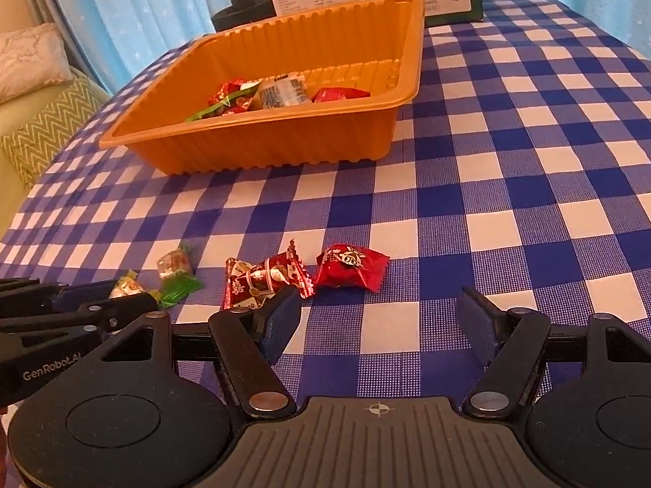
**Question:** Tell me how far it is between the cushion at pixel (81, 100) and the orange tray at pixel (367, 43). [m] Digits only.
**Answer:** 1.205

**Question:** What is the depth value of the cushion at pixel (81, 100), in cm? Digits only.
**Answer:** 97.5

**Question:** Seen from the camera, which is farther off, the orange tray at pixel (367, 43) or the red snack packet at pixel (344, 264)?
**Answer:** orange tray

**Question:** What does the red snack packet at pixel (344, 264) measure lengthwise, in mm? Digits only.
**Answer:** 34

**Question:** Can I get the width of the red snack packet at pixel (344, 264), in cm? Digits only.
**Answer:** 2.1

